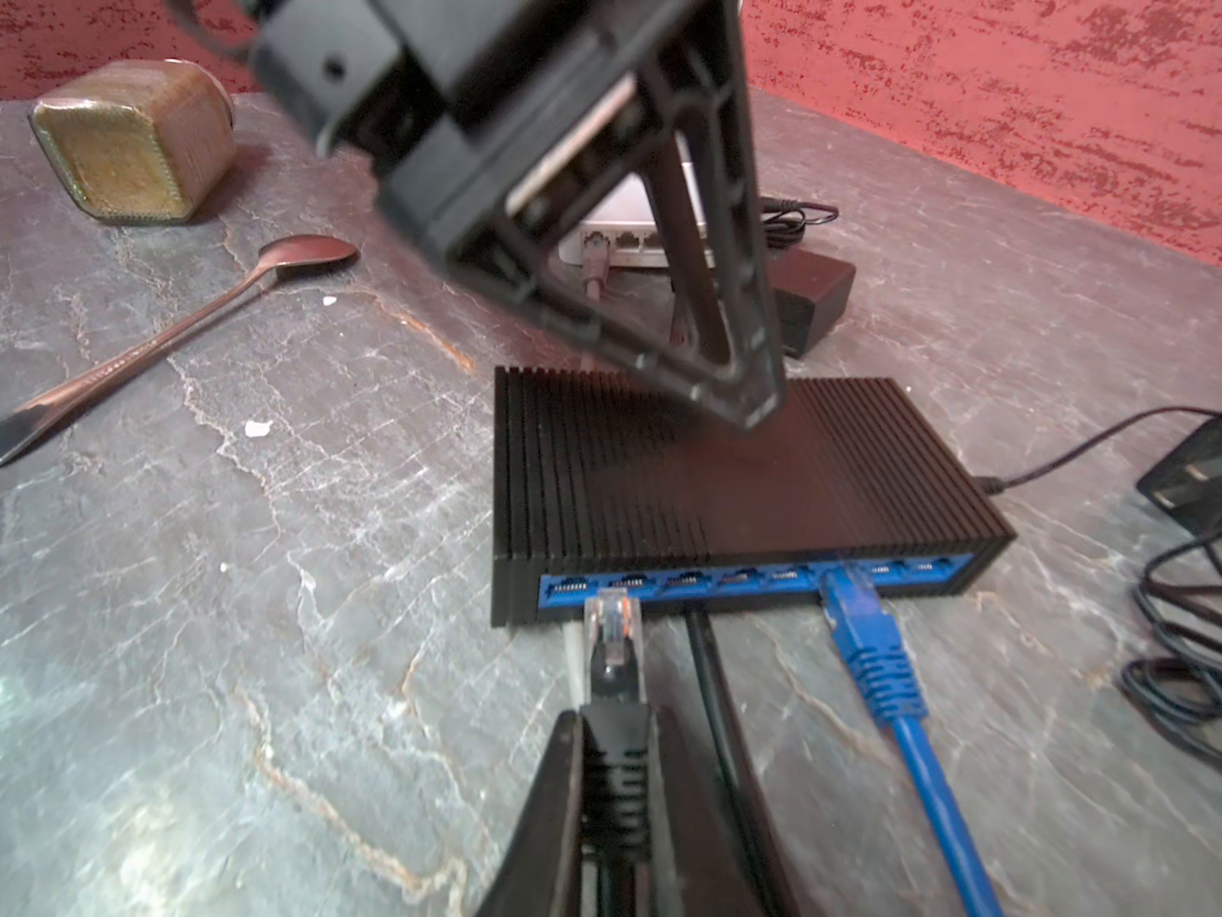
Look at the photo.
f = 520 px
The z-distance from the camera to the blue plug is 12.5 centimeters.
The estimated depth of the switch from the camera is 14.1 centimeters.
Depth comparison of the spoon and the brown jar: the farther is the brown jar.
Width-wise, the brown jar comes in at 10.0 centimeters.
The distance between the lens and the power adapter is 17.4 centimeters.
